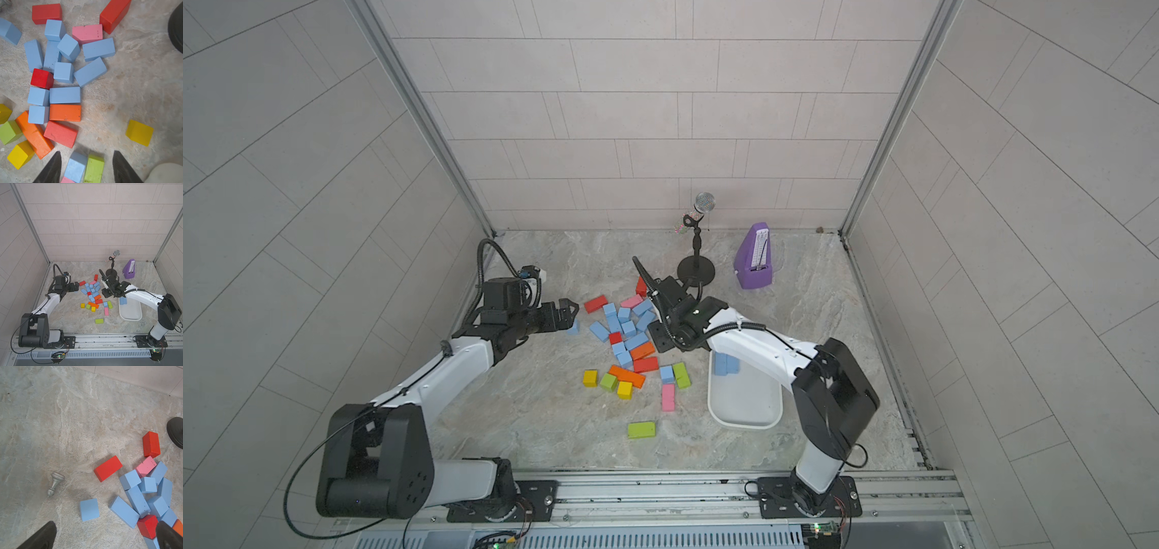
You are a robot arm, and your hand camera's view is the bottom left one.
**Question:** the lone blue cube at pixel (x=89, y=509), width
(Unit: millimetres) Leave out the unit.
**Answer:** 30

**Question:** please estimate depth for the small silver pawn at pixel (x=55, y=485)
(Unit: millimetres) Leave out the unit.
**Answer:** 185

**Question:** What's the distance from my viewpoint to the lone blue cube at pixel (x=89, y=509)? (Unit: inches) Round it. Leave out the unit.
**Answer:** 7

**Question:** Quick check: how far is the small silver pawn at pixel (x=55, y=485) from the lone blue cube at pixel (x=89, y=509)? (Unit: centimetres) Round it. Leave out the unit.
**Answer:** 7

